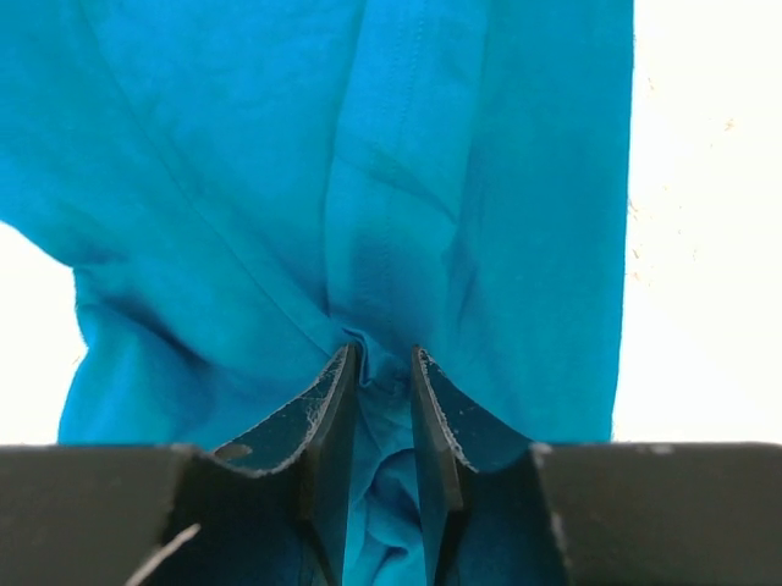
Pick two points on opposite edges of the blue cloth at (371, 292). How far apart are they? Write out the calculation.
Physical size ≈ 18.8 cm
Edge pixels: (77, 292), (621, 292)
Size in pixels = 621 − 77 = 544 px
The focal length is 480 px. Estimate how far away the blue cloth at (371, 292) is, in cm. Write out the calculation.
Depth = focal length × physical size ÷ size in pixels = 480 × 18.8 ÷ 544 = 16.6 cm
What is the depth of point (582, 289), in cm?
17.3
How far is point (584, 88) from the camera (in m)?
0.17
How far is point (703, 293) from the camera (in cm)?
18.6
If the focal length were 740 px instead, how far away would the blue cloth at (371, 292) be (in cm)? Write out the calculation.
Depth = focal length × physical size ÷ size in pixels = 740 × 18.8 ÷ 544 = 25.6 cm
